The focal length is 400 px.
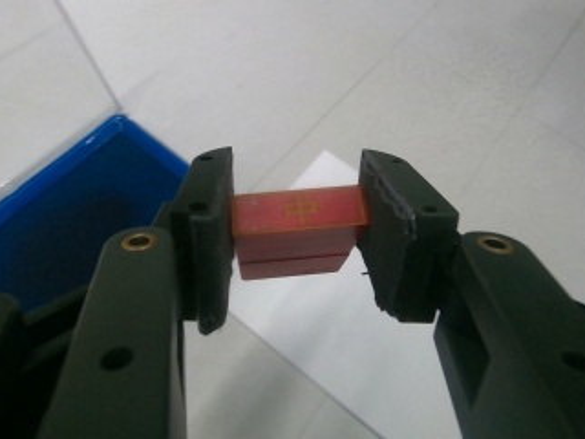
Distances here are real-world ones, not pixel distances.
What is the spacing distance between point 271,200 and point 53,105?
0.638 feet

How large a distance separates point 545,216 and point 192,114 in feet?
0.697

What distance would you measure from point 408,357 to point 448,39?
0.752ft

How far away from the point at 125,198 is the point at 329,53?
0.553 ft

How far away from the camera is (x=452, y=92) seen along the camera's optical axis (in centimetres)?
26.9

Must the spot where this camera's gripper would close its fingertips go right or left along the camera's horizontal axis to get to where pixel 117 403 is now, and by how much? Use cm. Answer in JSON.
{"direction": "left", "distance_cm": 1.9}

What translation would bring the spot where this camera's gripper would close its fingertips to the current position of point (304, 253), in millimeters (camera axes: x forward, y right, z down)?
(0, 5, 14)

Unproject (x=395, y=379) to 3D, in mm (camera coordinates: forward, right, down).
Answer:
(181, 46, 72)

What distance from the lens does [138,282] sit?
0.064 m

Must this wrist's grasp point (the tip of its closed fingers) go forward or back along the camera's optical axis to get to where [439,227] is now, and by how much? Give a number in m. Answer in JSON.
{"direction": "back", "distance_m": 0.028}

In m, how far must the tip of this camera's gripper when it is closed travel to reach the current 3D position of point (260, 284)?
0.092

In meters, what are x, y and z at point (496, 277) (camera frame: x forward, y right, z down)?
(0.069, 0.034, 0.010)

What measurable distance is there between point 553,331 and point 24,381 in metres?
0.079

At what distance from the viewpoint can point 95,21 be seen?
0.256 metres

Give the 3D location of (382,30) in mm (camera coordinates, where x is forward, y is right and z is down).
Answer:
(288, 64, -136)

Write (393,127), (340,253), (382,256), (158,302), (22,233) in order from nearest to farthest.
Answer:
1. (158,302)
2. (382,256)
3. (340,253)
4. (22,233)
5. (393,127)

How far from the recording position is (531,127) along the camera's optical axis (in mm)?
264

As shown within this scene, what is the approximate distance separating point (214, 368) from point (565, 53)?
0.328 m

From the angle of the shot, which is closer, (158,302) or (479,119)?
(158,302)

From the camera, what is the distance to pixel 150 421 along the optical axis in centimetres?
4.4

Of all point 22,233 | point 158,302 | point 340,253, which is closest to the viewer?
point 158,302

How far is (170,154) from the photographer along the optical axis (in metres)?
0.200

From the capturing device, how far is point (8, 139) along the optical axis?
20.8cm

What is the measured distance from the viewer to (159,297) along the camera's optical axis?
0.061 meters

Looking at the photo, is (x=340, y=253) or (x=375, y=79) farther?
(x=375, y=79)

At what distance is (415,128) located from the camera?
250 millimetres
